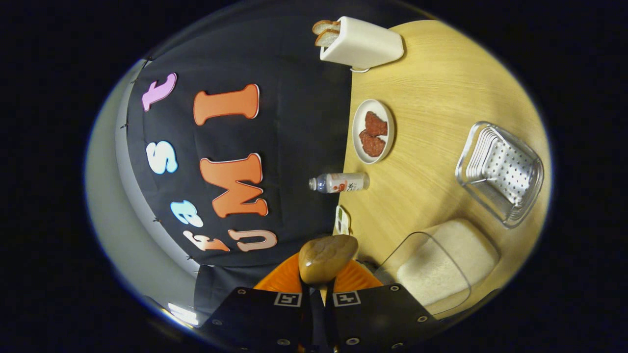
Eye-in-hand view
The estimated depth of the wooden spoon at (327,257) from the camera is 0.088 metres.
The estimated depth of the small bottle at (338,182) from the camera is 0.490 metres.
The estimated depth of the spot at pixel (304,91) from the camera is 0.571 metres.
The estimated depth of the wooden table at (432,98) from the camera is 0.197 metres.
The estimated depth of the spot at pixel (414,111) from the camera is 0.259 metres.
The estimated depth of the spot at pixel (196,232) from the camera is 0.819 metres.
